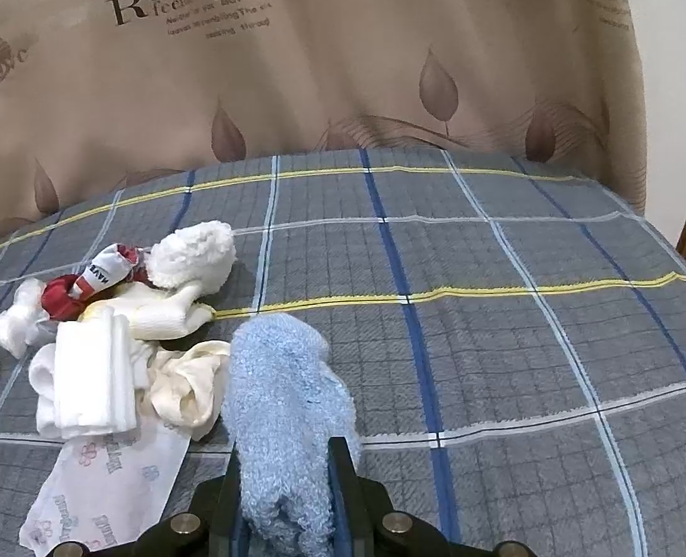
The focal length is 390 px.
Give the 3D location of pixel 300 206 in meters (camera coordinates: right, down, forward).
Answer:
(-0.041, -0.073, 0.385)

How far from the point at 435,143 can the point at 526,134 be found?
138 millimetres

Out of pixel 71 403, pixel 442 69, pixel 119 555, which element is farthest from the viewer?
pixel 442 69

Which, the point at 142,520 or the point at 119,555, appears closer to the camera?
the point at 119,555

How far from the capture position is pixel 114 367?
0.538 feet

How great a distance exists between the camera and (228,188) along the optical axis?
1.406 feet

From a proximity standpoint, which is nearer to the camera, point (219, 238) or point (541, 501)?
point (541, 501)

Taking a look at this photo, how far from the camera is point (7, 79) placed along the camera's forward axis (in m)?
0.32

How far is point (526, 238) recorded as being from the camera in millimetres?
333

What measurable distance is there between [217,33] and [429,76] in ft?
0.83

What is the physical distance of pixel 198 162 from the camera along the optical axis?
46.8 cm

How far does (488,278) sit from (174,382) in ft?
0.76

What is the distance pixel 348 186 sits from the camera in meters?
0.41

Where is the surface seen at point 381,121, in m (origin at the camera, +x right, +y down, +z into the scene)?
(0.053, -0.200, 0.467)

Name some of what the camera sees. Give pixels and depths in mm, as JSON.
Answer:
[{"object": "beige leaf-printed curtain", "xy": [292, 47], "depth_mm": 391}, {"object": "fluffy blue towel", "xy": [285, 399], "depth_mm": 104}, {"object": "printed tissue packet", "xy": [109, 489], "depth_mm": 141}, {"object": "cream cloth", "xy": [191, 387], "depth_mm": 181}, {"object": "grey plaid bedsheet", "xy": [545, 362], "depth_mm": 217}, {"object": "folded white towel", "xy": [90, 375], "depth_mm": 154}]

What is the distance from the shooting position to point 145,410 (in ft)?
0.57

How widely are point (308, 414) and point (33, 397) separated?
0.24 meters

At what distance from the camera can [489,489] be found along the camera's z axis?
157mm
